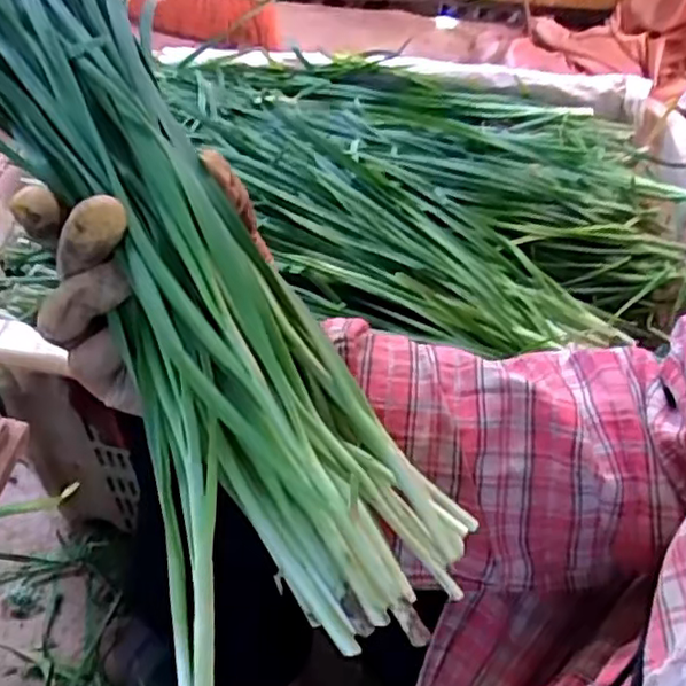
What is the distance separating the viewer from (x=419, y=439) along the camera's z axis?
0.348 meters

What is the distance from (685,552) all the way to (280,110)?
580 millimetres

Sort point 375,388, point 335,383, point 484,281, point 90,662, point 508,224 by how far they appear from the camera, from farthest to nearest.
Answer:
1. point 90,662
2. point 508,224
3. point 484,281
4. point 375,388
5. point 335,383

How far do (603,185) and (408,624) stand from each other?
1.823 feet

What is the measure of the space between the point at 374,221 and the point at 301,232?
0.060 metres

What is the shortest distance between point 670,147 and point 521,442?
52.9cm

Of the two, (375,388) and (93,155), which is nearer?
(93,155)

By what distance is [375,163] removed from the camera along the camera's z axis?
0.663 meters

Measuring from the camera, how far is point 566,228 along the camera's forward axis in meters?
0.650

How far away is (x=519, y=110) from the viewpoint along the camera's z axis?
0.783m

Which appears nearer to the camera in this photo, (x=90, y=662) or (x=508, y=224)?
(x=508, y=224)

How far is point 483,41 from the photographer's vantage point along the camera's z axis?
1.530 metres

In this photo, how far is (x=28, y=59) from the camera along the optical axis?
0.312 metres

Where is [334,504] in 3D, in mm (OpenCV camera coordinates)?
(-3, 52, 244)

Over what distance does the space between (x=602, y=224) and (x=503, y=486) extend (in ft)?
1.265

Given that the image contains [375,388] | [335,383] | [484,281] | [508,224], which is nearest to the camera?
[335,383]

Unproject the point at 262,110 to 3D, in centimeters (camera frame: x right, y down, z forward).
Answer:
(-8.0, -23.0, 73.2)

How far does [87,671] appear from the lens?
2.378 ft

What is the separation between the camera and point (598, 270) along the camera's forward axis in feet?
2.118

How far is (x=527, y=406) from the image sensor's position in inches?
13.77

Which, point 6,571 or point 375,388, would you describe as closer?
point 375,388

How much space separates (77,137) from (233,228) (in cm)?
7.5

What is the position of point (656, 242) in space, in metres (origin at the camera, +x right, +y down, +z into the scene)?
(0.276, -0.089, 0.669)
